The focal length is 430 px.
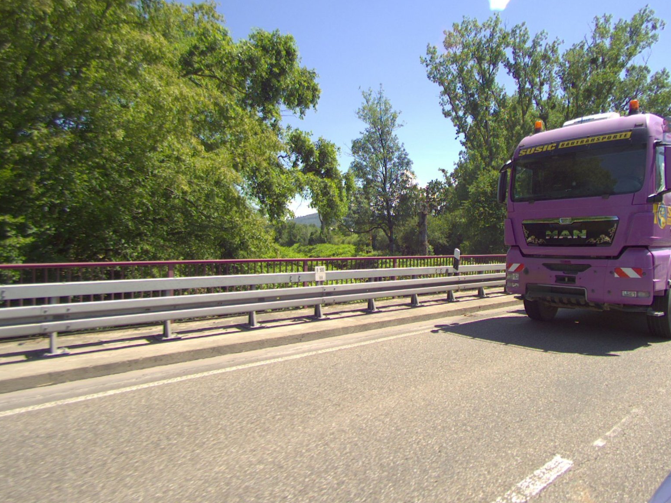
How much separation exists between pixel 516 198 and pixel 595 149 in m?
1.51

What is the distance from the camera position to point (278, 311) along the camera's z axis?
822 centimetres

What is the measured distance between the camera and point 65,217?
852 cm

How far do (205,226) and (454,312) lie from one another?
6.98 metres

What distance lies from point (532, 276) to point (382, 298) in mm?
3457

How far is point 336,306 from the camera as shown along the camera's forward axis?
890 centimetres

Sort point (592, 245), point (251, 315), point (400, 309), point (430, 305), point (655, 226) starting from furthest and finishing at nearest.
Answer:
point (430, 305) → point (400, 309) → point (251, 315) → point (592, 245) → point (655, 226)

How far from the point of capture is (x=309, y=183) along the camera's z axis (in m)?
15.3

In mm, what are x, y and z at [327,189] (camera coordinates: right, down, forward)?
(-264, -2093, 15186)

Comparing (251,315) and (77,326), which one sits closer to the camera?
(77,326)

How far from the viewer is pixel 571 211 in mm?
7133

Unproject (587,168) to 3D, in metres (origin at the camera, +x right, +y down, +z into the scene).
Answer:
(5.31, -1.68, 8.86)

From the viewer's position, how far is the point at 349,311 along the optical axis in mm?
8352

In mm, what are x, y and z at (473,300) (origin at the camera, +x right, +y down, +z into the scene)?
(3278, 1126, 10138)

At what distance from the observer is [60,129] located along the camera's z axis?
914cm

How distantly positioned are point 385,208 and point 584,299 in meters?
51.8

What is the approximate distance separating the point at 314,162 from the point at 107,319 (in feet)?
40.5

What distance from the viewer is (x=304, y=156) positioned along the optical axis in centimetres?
1694

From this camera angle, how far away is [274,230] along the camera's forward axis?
1237 centimetres

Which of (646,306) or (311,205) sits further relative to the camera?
(311,205)

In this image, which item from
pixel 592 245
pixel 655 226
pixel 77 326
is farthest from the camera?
pixel 592 245

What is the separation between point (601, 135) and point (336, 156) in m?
11.4

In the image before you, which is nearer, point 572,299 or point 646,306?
point 646,306
